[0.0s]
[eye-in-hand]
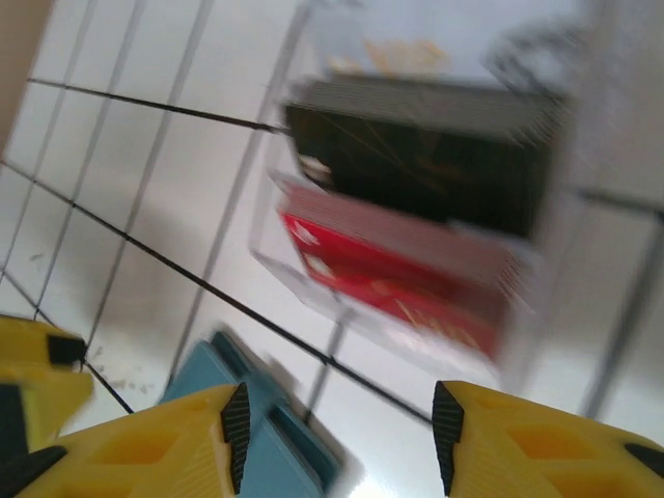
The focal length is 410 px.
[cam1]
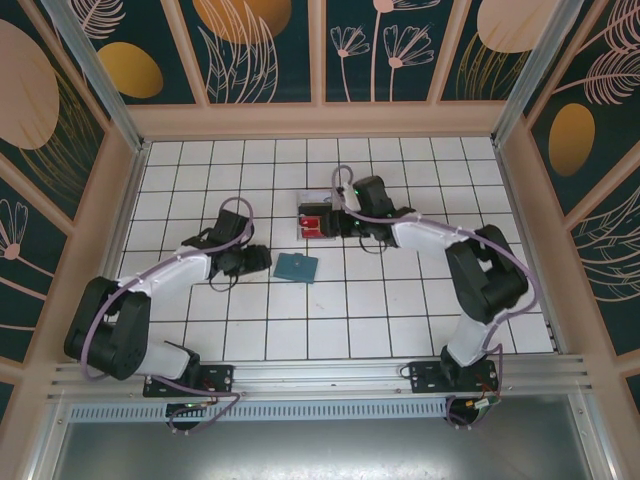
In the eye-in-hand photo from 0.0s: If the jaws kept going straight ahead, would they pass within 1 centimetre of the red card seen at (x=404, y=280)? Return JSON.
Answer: {"estimate": false}
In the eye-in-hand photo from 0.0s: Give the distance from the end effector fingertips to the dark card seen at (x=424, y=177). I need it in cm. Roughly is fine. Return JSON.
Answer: {"estimate_cm": 7}
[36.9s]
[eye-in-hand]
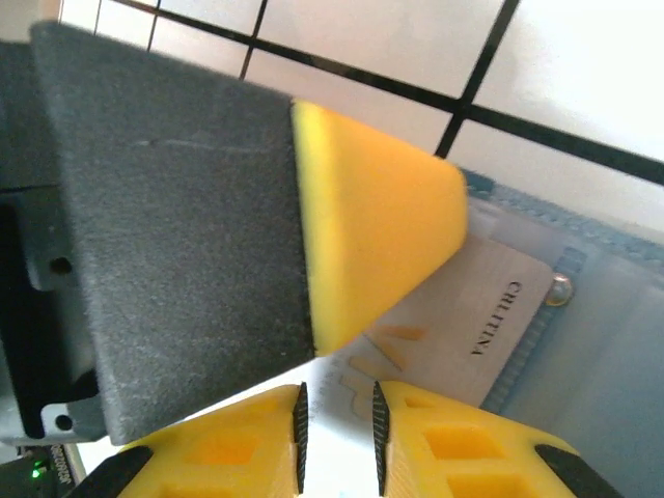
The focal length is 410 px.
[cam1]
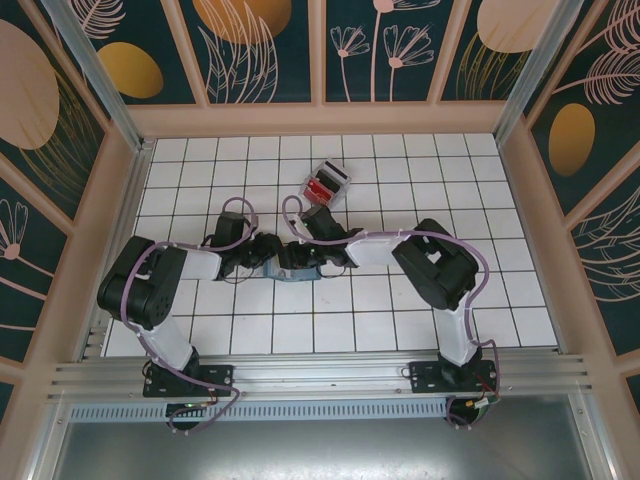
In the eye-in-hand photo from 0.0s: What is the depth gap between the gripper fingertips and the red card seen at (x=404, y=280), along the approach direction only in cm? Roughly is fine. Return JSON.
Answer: {"estimate_cm": 4}
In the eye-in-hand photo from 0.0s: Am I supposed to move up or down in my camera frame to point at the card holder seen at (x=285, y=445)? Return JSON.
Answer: {"estimate": "down"}
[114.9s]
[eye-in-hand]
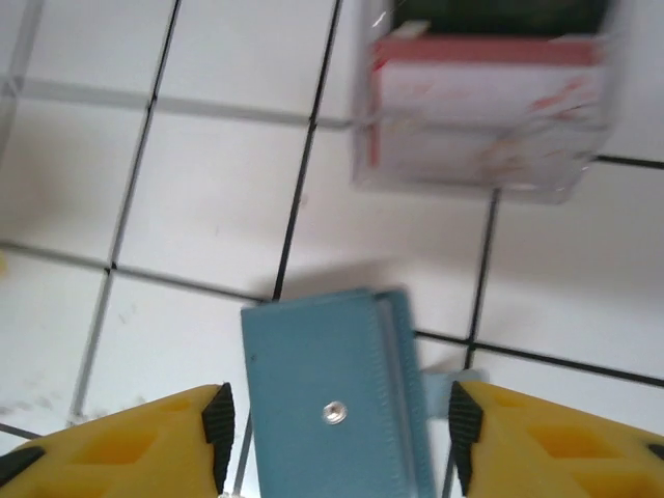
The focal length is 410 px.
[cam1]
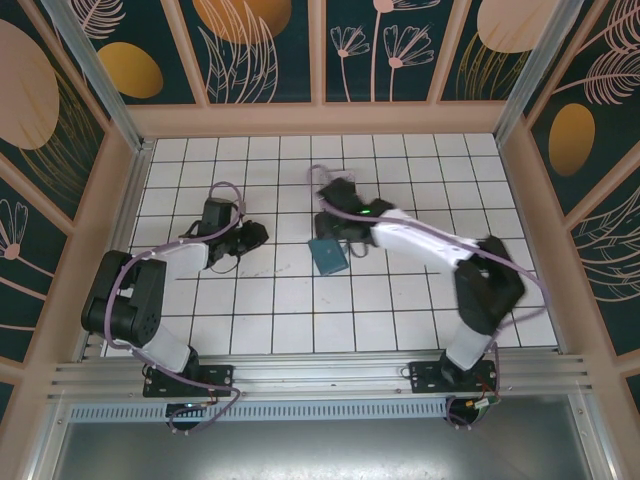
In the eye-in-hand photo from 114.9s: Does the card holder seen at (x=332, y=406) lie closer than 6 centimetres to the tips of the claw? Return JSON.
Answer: {"estimate": false}
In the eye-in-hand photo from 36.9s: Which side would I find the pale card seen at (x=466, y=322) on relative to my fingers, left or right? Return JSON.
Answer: {"estimate": "right"}
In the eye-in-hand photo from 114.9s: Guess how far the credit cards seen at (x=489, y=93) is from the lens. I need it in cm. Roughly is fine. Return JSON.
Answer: {"estimate_cm": 16}
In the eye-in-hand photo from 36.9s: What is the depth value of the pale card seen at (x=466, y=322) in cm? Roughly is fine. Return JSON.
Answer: {"estimate_cm": 10}
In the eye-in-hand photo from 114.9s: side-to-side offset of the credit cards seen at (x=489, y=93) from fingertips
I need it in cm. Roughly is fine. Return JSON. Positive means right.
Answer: {"right_cm": 6}
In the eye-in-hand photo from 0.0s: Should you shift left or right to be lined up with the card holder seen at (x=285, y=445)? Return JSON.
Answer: {"estimate": "left"}
